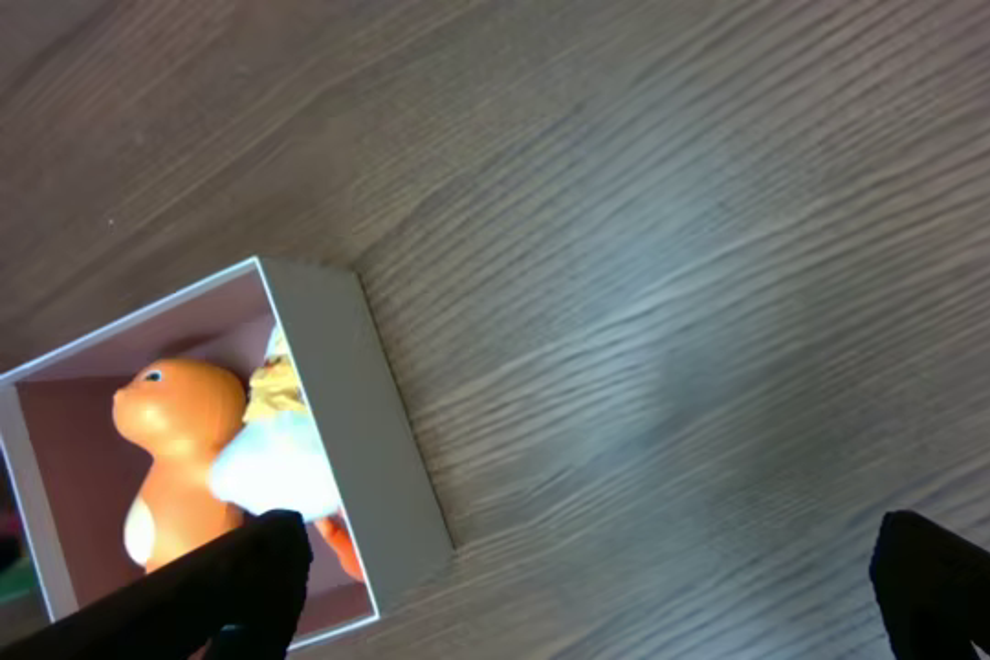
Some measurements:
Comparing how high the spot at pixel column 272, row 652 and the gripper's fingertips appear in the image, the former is lower.
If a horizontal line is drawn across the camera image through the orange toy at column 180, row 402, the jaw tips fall below it.
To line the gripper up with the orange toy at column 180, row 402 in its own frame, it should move 24 cm to the left and 11 cm down.
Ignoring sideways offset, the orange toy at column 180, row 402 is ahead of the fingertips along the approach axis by 23 cm.
